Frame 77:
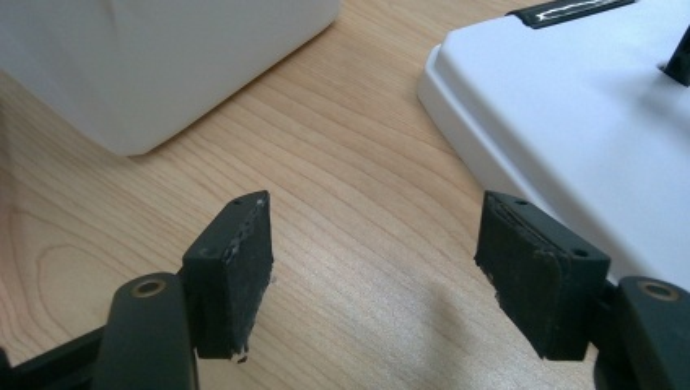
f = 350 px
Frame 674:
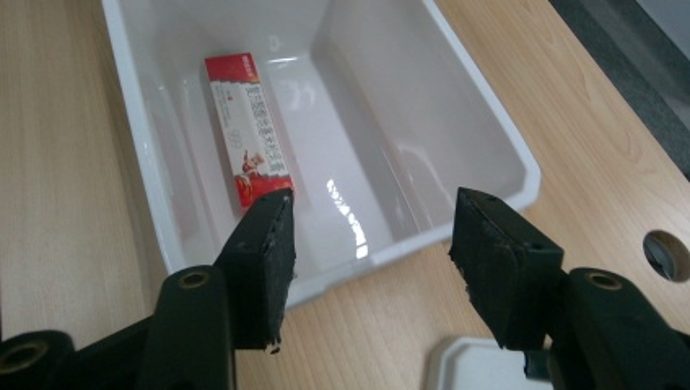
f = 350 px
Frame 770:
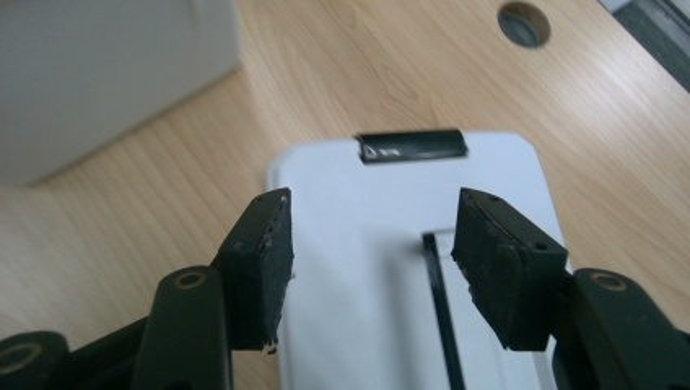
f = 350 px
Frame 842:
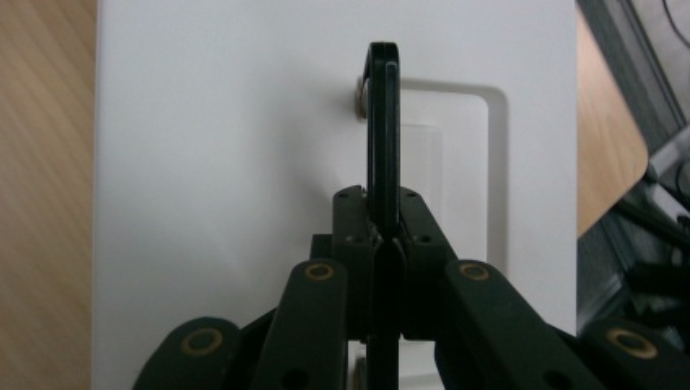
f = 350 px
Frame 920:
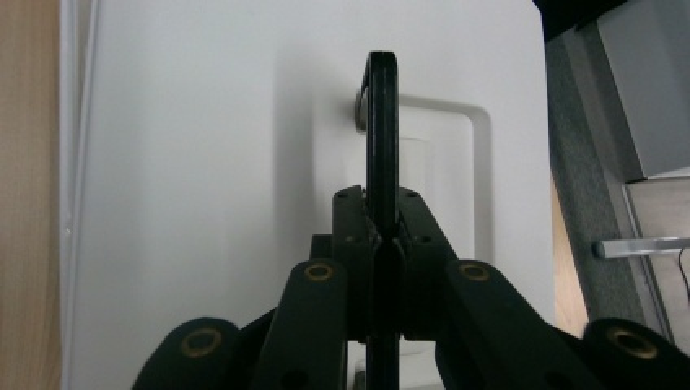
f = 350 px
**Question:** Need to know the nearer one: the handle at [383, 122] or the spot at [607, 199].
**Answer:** handle at [383, 122]

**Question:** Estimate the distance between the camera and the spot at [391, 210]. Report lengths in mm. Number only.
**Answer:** 91

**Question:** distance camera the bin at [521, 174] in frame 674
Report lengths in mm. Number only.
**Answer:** 180

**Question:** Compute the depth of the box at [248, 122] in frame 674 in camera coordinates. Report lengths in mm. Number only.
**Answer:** 279

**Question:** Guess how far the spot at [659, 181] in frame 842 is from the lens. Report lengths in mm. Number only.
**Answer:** 1292

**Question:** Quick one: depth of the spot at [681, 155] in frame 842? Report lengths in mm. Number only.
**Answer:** 1336

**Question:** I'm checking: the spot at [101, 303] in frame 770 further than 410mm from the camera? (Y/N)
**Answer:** N

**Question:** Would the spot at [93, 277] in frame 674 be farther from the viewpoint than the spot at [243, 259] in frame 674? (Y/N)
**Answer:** Y

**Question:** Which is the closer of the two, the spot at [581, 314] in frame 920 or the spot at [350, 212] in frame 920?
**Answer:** spot at [350, 212] in frame 920

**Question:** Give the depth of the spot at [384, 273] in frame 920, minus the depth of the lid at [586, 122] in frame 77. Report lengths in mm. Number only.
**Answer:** -44

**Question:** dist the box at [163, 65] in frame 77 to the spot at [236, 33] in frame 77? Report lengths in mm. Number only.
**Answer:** 38

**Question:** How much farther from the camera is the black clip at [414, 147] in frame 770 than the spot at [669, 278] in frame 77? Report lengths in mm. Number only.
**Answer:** 122

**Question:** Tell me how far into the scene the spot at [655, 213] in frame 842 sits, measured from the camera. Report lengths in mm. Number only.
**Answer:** 1277

